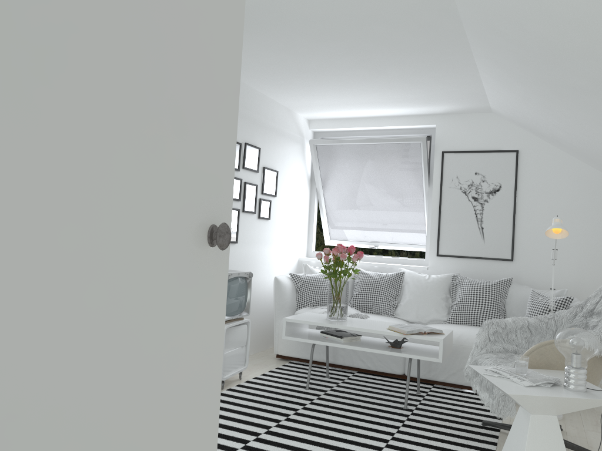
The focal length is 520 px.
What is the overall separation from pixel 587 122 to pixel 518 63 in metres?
0.74

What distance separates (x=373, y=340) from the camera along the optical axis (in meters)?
4.03

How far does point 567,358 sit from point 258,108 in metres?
3.44

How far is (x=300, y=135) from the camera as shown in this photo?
5.75 meters

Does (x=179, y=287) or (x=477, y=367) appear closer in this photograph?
(x=179, y=287)

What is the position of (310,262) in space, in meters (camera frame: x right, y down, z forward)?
(0.11, 0.41, 5.87)

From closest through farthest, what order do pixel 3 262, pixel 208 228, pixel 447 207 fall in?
pixel 3 262 → pixel 208 228 → pixel 447 207

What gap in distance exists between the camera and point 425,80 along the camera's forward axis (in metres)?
4.26

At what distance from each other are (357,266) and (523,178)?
1880mm

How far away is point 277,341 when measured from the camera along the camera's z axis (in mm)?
4834

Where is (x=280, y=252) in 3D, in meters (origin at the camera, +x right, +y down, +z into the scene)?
(-0.21, 0.28, 5.43)

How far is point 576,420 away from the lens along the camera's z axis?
11.7 feet

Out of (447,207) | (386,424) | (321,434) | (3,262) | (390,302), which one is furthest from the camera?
(447,207)

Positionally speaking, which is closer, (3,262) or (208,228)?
(3,262)

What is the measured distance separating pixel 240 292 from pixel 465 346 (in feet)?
5.98

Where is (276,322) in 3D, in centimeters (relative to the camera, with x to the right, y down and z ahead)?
(-23, 90, 484)

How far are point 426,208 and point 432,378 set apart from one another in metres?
2.02

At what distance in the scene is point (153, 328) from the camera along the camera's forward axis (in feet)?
2.21

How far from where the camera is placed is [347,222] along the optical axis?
613 centimetres

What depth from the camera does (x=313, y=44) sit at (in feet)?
11.9

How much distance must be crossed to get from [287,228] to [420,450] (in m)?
3.05

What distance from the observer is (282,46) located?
3.71 metres

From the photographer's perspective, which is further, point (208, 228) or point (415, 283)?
point (415, 283)
